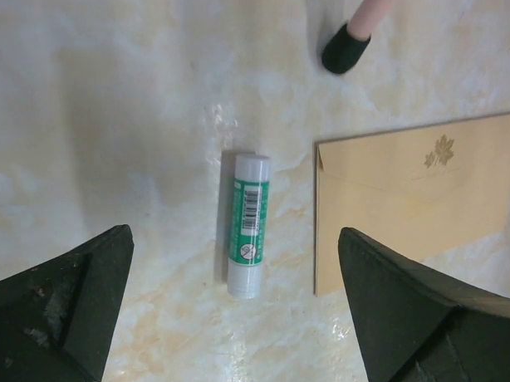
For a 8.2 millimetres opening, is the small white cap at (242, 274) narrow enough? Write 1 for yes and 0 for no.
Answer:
0
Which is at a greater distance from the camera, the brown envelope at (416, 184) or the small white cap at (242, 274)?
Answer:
The brown envelope
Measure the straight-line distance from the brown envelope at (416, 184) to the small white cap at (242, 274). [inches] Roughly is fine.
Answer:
6 inches
